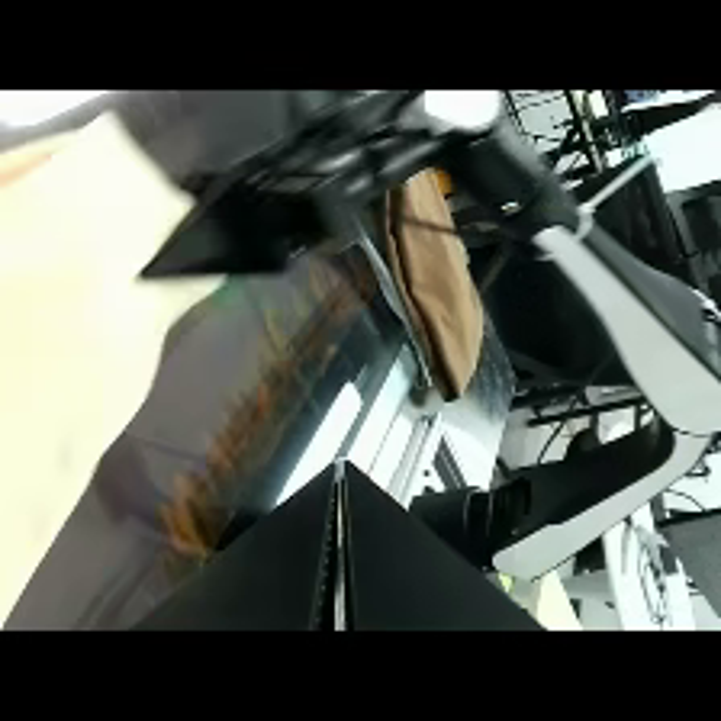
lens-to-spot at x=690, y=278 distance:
1495mm
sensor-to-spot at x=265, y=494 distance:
664mm
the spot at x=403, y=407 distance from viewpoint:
919mm
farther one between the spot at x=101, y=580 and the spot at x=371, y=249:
the spot at x=371, y=249
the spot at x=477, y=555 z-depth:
776mm
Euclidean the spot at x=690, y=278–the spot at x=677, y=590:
948mm
